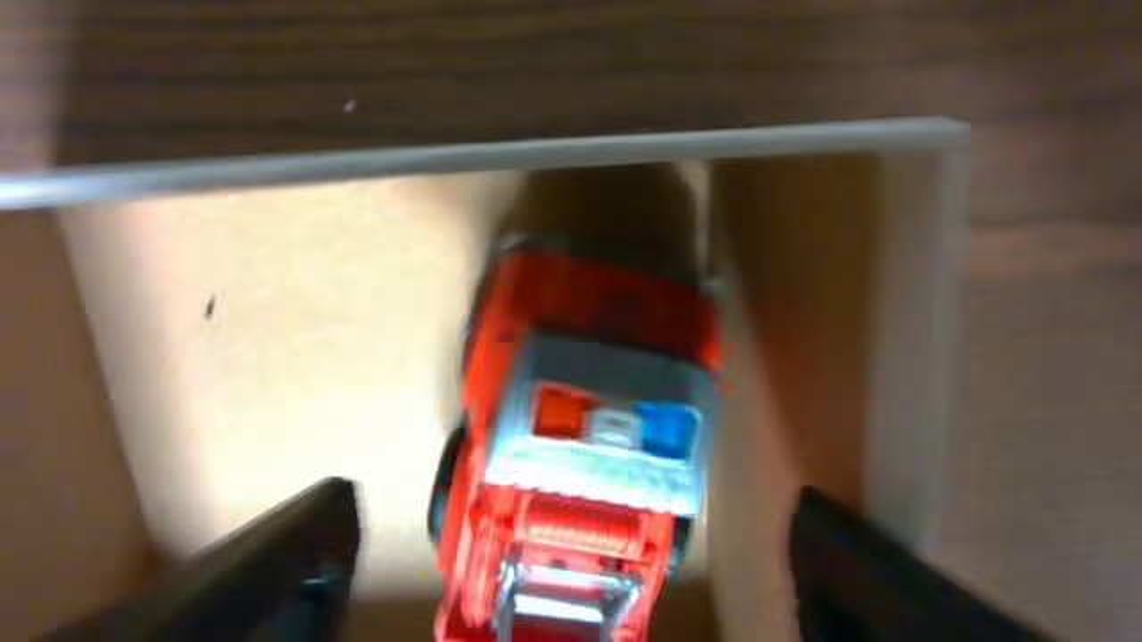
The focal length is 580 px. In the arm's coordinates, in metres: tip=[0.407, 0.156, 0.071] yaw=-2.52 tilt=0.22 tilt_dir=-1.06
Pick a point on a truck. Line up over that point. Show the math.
Truck: at (598, 419)
Going straight down, the gripper lands at: (563, 502)
Offset right in the picture ≈ 0.007 m
Offset up in the picture ≈ 0.015 m
Picture right, in the arm's axes = (cos(yaw), sin(yaw)) = (cos(-2.52), sin(-2.52)) = (-0.813, -0.582)
Picture up, in the arm's axes = (-sin(yaw), cos(yaw)) = (0.582, -0.813)
Move = offset right × picture right + offset up × picture up = 0.007 × (-0.813, -0.582) + 0.015 × (0.582, -0.813) = (0.003, -0.016) m
Target = tip + move = (0.407, 0.156) + (0.003, -0.016) = (0.410, 0.140) m
Length of the move = √(0.003² + (-0.016)²) = 0.016 m
Lined up before the move (within 0.02 m)? 0.016 < 0.02, so yes
